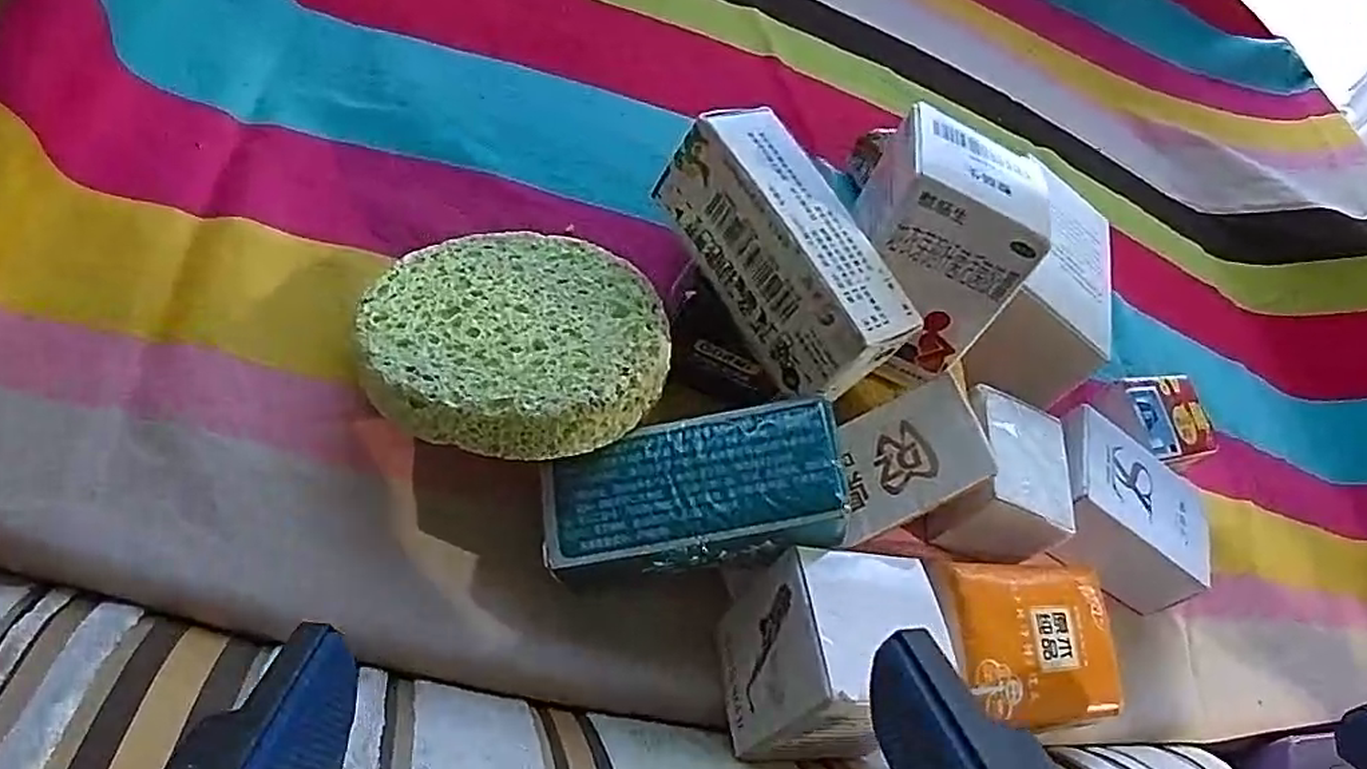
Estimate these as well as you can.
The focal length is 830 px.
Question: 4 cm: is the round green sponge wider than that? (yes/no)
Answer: yes

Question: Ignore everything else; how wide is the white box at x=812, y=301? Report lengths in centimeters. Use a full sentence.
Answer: The white box at x=812, y=301 is approximately 3.9 cm in width.

